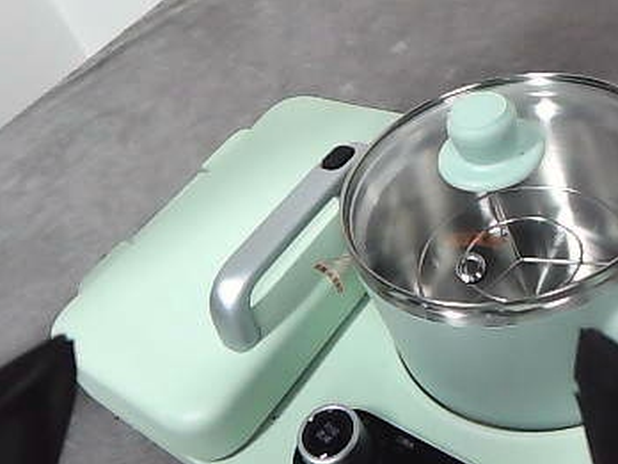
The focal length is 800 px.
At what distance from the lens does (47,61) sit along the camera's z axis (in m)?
1.653

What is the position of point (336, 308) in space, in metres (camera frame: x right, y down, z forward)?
(0.016, 0.043, 0.458)

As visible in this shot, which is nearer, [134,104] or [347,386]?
[347,386]

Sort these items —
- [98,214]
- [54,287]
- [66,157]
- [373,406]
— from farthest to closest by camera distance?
[66,157]
[98,214]
[54,287]
[373,406]

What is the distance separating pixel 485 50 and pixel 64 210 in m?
0.419

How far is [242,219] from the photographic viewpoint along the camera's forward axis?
0.513 metres

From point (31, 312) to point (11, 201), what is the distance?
18.1 cm

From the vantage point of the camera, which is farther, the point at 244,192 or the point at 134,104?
the point at 134,104

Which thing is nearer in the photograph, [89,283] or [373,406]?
[373,406]

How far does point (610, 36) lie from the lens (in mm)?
654

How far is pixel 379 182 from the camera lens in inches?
16.43

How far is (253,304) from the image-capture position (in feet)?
1.423

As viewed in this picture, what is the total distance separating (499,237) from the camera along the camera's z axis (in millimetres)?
395

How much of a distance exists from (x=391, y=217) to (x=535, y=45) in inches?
13.73

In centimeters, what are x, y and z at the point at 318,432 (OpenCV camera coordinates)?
(0.5, 9.7, 39.9)

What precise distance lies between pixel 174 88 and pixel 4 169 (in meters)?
0.202

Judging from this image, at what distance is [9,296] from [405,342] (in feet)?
1.423

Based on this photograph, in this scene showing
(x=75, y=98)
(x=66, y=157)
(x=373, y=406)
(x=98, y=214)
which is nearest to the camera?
(x=373, y=406)

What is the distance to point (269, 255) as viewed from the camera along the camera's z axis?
43.4cm

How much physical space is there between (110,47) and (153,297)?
600 millimetres

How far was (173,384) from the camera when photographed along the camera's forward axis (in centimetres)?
43.8

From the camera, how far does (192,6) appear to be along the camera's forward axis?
1006 mm

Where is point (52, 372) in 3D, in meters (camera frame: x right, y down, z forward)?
(-0.036, 0.019, 0.114)
